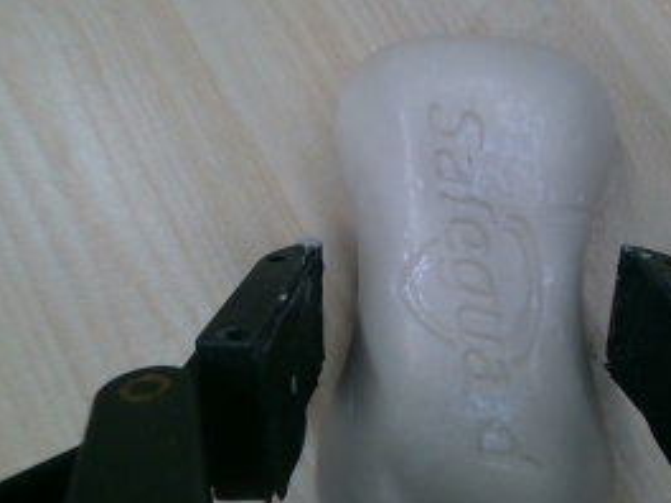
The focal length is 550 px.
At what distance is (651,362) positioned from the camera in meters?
0.076

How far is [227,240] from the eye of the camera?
0.398ft

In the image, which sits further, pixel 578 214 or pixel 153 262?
pixel 153 262

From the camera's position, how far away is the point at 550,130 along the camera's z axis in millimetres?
89

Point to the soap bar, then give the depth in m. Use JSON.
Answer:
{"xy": [474, 306], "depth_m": 0.088}

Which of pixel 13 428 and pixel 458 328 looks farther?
pixel 13 428

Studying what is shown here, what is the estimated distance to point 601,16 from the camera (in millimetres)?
116

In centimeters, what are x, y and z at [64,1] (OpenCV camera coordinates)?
(-6.0, -5.6, 13.1)

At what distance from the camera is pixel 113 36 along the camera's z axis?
0.129 meters

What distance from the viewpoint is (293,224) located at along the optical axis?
12.0 centimetres

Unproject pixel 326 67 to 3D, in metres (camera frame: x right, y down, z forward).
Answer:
(-0.002, -0.041, 0.122)

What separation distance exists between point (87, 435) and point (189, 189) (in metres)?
0.071

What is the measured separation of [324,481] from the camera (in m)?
0.084

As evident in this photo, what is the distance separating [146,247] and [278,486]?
6.8 centimetres

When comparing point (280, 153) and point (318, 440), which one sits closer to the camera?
point (318, 440)

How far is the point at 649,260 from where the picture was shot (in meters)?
0.080

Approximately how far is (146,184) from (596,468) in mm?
102

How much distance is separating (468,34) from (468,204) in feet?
0.165
